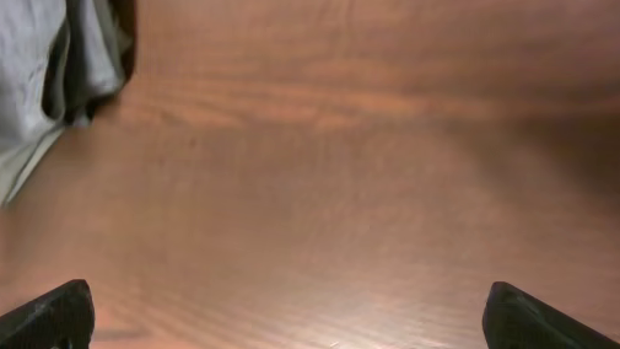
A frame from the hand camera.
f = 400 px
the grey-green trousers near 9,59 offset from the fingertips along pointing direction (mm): 333
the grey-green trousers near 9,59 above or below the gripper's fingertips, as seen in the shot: above
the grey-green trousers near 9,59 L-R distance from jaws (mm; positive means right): -283
